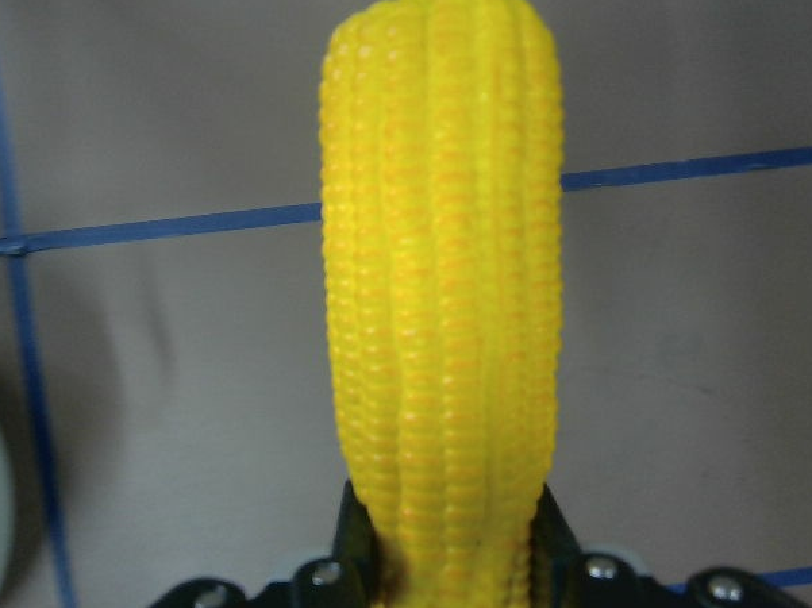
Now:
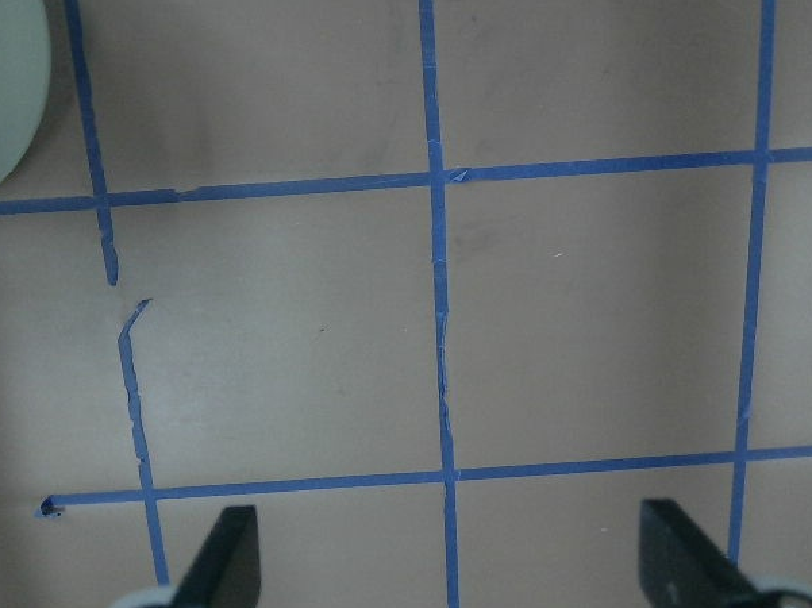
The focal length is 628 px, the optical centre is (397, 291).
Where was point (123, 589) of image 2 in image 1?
out of view
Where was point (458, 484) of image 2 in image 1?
out of view
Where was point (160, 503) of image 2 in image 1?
out of view
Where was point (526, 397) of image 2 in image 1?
out of view
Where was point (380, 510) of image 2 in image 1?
out of view
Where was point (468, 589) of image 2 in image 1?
out of view
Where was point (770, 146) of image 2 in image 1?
out of view
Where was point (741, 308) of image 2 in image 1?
out of view
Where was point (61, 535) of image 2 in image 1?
out of view
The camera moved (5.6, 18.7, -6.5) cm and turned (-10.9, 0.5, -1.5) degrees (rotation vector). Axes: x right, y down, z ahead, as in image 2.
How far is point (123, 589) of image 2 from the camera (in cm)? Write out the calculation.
In image 1: out of view, so can't triangulate
Depth: about 53.3 cm
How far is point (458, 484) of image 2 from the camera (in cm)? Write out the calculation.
In image 1: out of view, so can't triangulate
Depth: about 51.5 cm
